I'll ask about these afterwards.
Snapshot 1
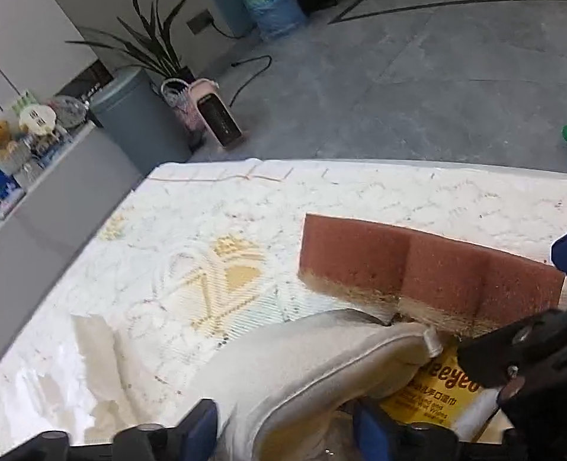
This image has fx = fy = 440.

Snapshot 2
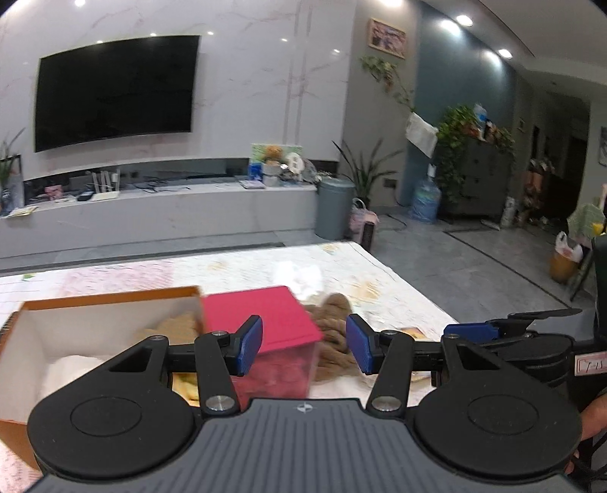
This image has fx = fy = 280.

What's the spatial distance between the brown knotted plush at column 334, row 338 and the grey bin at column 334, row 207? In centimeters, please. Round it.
The brown knotted plush at column 334, row 338 and the grey bin at column 334, row 207 sit about 145 cm from each other.
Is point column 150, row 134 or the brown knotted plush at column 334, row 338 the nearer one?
Comparing point column 150, row 134 with the brown knotted plush at column 334, row 338, the nearer to the camera is the brown knotted plush at column 334, row 338.
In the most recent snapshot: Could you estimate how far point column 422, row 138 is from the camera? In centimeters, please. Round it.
The distance from the camera to point column 422, row 138 is 217 cm.
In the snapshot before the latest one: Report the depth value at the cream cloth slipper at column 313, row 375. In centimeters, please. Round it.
The cream cloth slipper at column 313, row 375 appears at a camera distance of 12 cm.
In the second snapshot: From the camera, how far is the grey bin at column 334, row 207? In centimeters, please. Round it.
The range from the camera to the grey bin at column 334, row 207 is 176 cm.
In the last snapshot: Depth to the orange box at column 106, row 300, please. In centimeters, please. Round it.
The distance from the camera to the orange box at column 106, row 300 is 30 cm.
